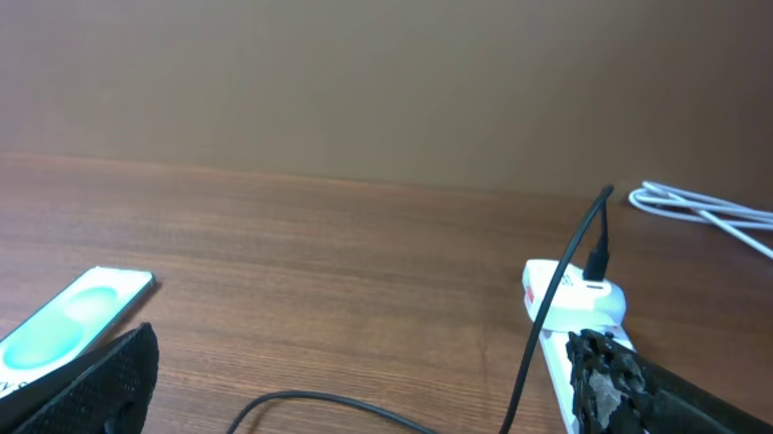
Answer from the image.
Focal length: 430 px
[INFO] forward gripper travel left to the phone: 18.4 cm
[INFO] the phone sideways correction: left 23.8 cm
